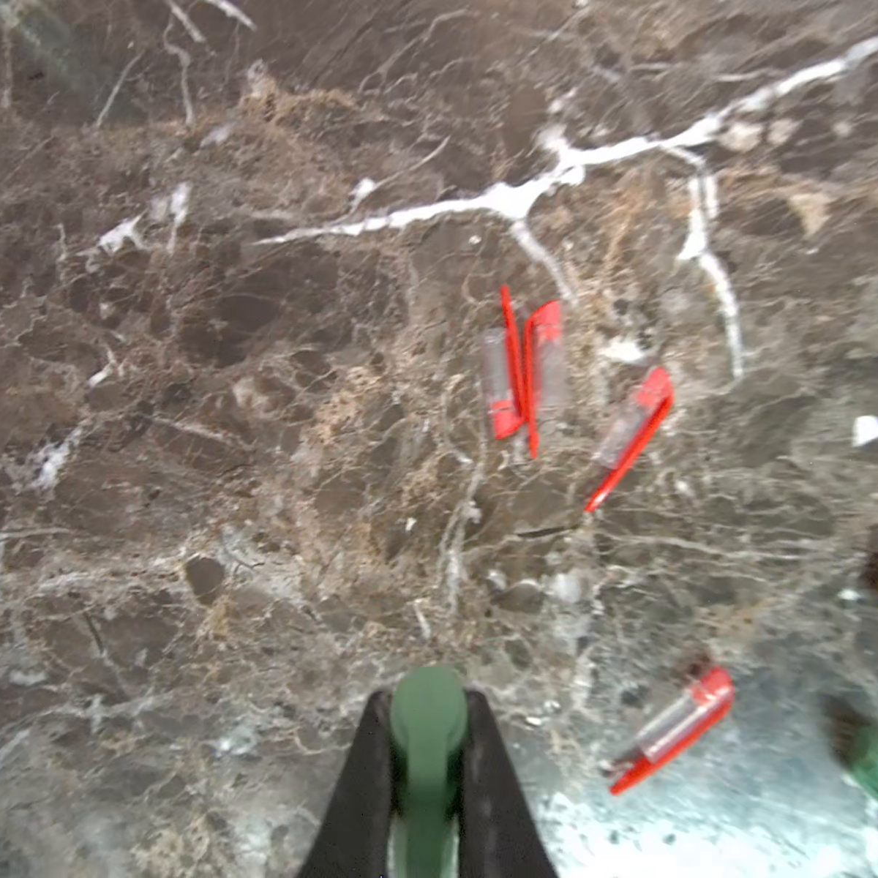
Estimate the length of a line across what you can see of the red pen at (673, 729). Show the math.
Actual span ≈ 4.6 cm
Edges: (622, 773), (731, 680)
Span in the image = √((731 − 622)² + (773 − 680)²) = 143 px
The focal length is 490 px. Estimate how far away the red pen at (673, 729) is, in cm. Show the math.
Depth = focal length × actual span / span in the image = 490 × 4.6 / 143 = 15.8 cm
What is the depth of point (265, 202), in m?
0.199
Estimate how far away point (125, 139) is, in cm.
20.9
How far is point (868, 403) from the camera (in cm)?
16.6
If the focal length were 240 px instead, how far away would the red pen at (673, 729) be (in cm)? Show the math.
Depth = focal length × actual span / span in the image = 240 × 4.6 / 143 = 7.7 cm
